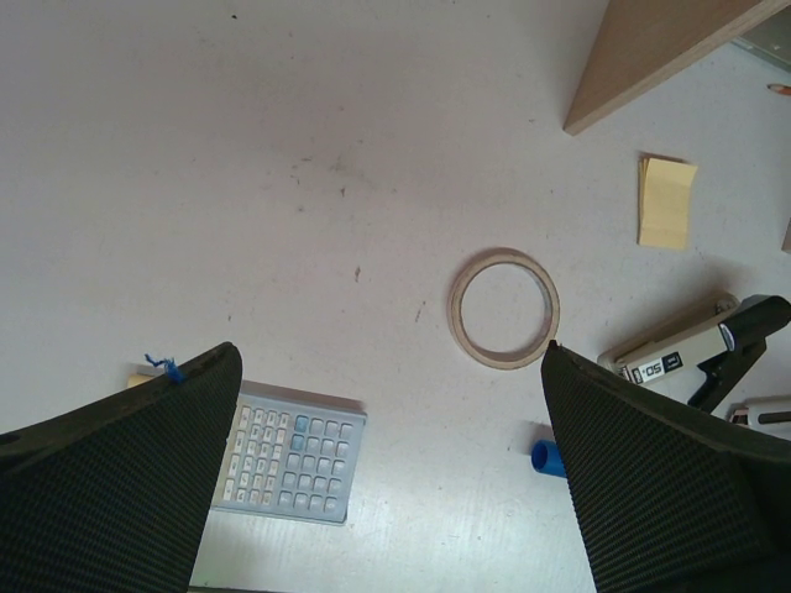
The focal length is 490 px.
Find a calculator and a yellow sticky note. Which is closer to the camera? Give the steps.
Calculator: pixel (289, 460), depth ≈ 33.7 cm
Yellow sticky note: pixel (665, 179), depth ≈ 42.5 cm
Comparison: 33.7 < 42.5
Closer: calculator
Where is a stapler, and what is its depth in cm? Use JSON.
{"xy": [718, 339], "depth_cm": 38.1}
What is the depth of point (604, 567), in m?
0.107
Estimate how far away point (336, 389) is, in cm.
35.8
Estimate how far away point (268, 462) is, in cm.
33.4
